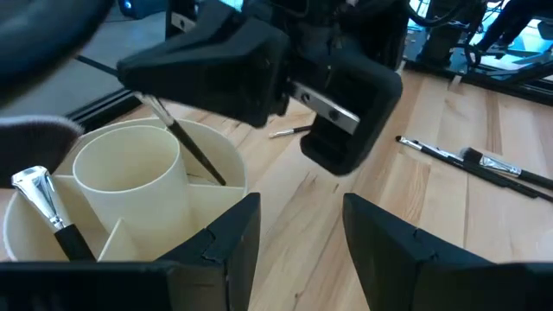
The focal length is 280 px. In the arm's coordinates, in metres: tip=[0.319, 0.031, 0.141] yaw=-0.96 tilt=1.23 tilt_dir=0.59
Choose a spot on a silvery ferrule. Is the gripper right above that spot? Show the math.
Silvery ferrule: pixel (39, 188)
Where the gripper would land: below the picture
Error right in the picture: about -0.165 m
Error up in the picture: about 0.054 m
Picture right, in the arm's axes = (cos(yaw), sin(yaw)) = (cos(-0.96), sin(-0.96)) = (0.574, -0.819)
Picture up, in the arm's axes = (-sin(yaw), cos(yaw)) = (0.819, 0.574)
Move = error right * picture right + error up * picture up = -0.165 * (0.574, -0.819) + 0.054 * (0.819, 0.574) = (-0.050, 0.166) m
Target = tip + move = (0.319, 0.031) + (-0.050, 0.166) = (0.269, 0.197) m
Distance to move = sqrt((-0.050)^2 + 0.166^2) = 0.173 m
Lined up (within 0.02 m)? 0.173 >= 0.02, so no
